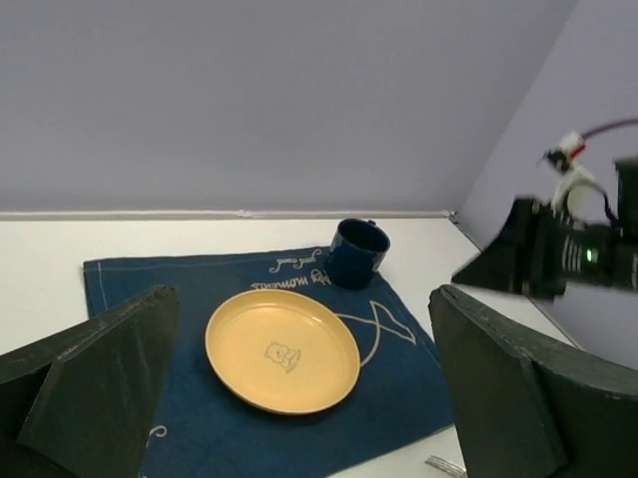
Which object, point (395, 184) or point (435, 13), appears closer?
point (435, 13)

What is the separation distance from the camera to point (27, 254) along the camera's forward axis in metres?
0.60

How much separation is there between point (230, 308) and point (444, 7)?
23.36 inches

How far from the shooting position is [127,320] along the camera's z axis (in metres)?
0.11

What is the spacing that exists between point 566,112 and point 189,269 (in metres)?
0.76

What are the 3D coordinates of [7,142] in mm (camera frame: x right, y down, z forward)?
(-418, -129, 613)

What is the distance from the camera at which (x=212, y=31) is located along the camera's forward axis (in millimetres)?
632

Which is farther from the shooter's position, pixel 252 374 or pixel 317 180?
pixel 317 180

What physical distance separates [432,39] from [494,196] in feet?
1.33

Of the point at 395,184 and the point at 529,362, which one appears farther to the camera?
the point at 395,184

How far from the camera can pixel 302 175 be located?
862mm

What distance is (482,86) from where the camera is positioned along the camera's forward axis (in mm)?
900

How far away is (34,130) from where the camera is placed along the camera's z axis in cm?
61.8

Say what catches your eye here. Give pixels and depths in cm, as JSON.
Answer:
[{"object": "cup", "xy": [356, 253], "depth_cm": 71.2}, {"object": "plate", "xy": [281, 352], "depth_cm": 59.4}]

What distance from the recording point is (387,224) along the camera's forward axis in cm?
96.4

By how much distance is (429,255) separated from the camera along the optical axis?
917mm

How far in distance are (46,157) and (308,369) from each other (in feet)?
1.54

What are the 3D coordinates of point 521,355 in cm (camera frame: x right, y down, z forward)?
(3.8, 2.2, 8.6)
